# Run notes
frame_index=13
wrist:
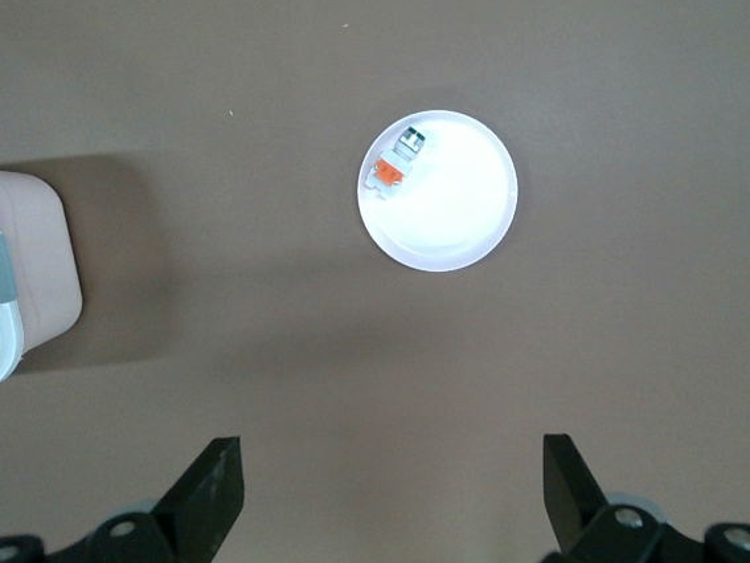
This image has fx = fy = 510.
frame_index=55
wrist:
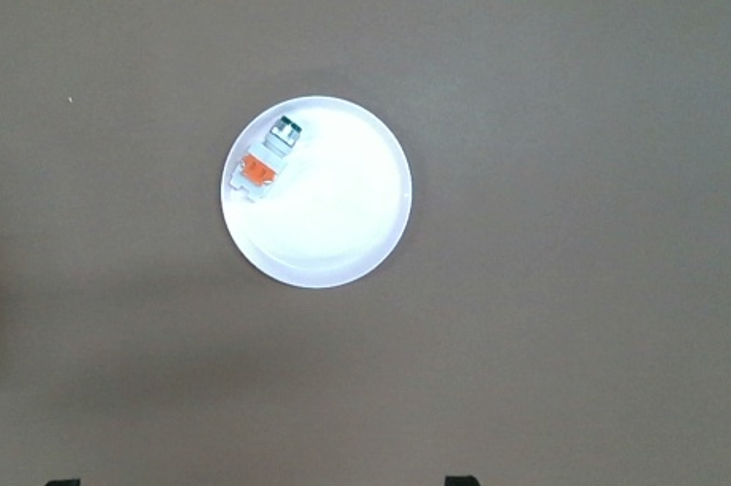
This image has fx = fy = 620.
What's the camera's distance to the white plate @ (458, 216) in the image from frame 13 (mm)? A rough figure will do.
606
